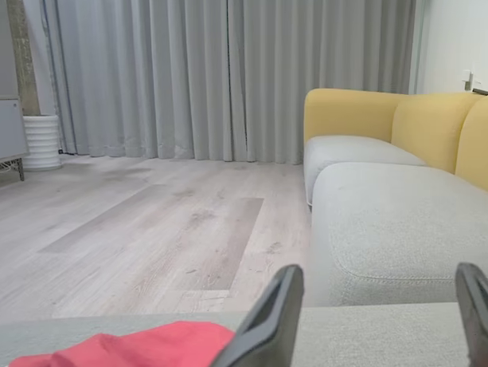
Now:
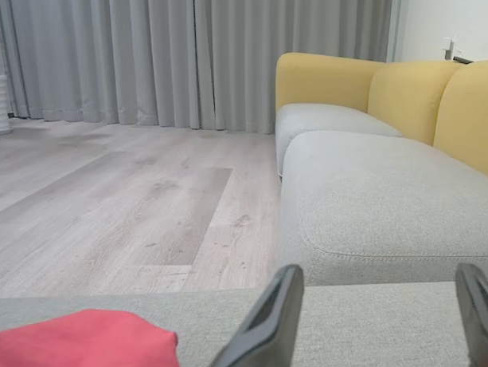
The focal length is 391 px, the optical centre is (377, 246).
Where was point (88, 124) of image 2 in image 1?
[130, 159]
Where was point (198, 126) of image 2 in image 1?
[231, 158]
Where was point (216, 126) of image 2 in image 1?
[247, 158]
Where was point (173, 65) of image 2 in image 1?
[209, 103]
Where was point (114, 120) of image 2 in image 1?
[153, 154]
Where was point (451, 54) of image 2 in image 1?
[471, 86]
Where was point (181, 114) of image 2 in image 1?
[216, 148]
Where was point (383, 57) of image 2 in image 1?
[405, 90]
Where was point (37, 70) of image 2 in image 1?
[86, 111]
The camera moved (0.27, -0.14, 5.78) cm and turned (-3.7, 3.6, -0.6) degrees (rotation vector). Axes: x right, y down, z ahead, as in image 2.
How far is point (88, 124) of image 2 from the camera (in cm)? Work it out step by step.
In image 1: (130, 159)
Lens distortion: too large to triangulate
Estimated depth ≈ 287.6 cm
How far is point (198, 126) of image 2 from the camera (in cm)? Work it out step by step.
In image 1: (231, 158)
Lens distortion: small
Without the rotation = (231, 158) rotated by (3.7, -3.6, 0.6) degrees = (201, 127)
Disparity in x = 201 − 198 = 3 px, too small to triangulate
Estimated depth ≈ 321.6 cm
